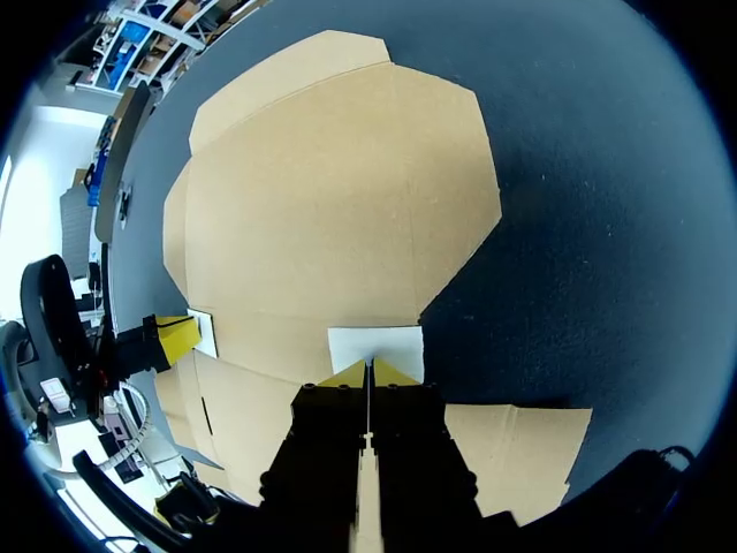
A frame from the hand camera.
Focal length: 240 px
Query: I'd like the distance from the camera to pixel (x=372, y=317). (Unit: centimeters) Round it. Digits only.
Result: 11
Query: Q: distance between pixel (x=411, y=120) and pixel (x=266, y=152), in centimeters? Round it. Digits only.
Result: 9
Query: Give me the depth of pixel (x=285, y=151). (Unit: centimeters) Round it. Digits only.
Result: 12
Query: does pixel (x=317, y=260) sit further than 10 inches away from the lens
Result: no
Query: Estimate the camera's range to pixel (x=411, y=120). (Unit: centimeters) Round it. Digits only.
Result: 9
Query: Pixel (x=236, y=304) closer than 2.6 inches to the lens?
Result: no
